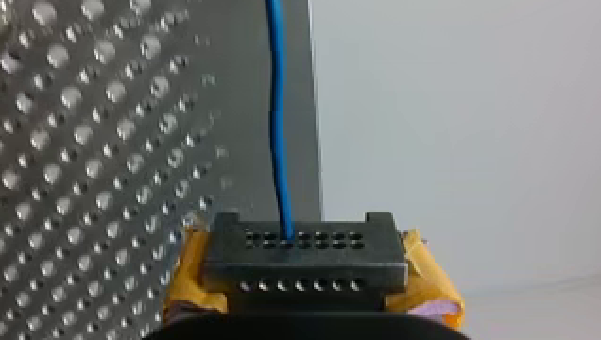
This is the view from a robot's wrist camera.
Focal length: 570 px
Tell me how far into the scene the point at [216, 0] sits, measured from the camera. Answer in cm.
24.7 centimeters
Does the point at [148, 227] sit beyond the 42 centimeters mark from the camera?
No
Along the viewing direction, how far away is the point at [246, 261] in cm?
11.9 centimeters
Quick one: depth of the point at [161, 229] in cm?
30.8 centimeters
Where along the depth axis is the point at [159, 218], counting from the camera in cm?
30.4 centimeters
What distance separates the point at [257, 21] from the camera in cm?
25.5 centimeters
